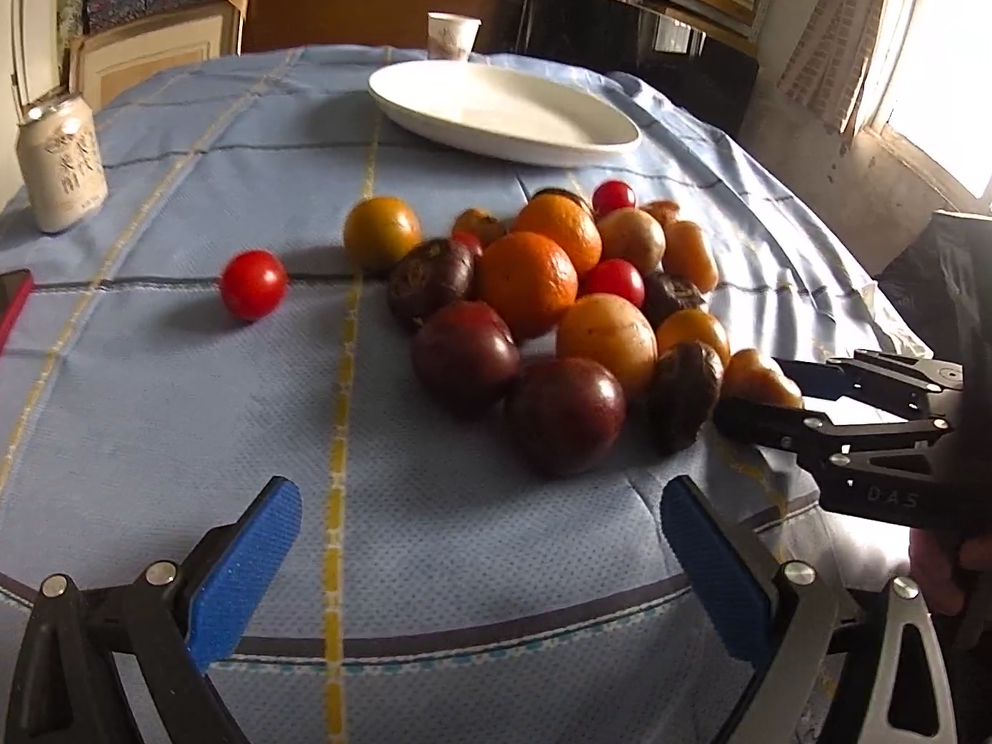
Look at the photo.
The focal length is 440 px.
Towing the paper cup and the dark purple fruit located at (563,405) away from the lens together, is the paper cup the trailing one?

no

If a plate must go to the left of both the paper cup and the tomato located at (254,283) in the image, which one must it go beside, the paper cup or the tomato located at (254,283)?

the tomato

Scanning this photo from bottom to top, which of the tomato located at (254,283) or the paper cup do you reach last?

the paper cup

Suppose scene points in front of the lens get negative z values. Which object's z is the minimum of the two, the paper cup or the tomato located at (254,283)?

the paper cup

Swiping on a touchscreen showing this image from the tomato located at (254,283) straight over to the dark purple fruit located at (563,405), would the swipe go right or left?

right

